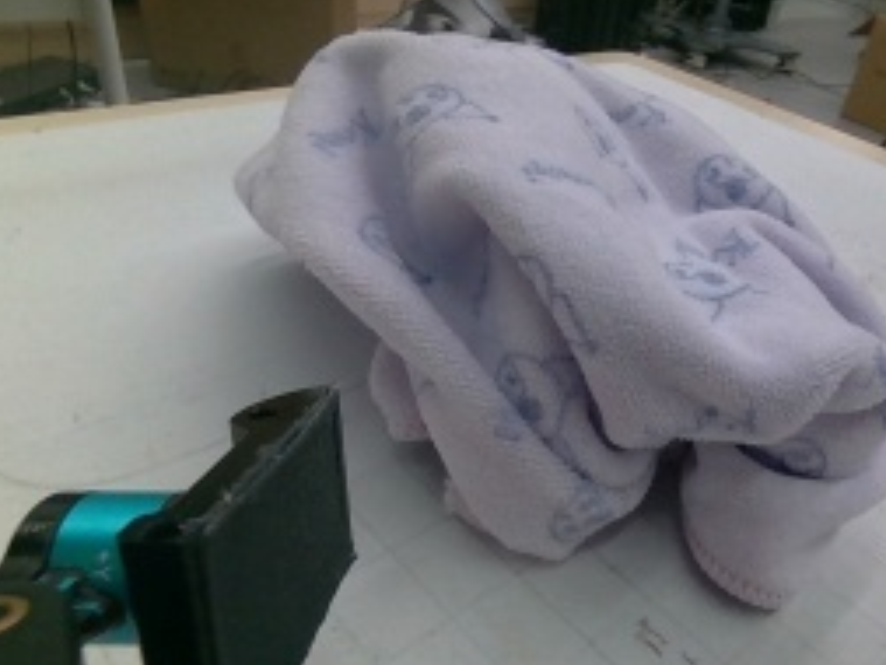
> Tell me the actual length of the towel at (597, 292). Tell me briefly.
Lengthwise, the towel at (597, 292) comes in at around 0.181 m.
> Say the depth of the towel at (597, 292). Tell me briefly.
Along the camera's viewing axis, the towel at (597, 292) is 0.146 m out.
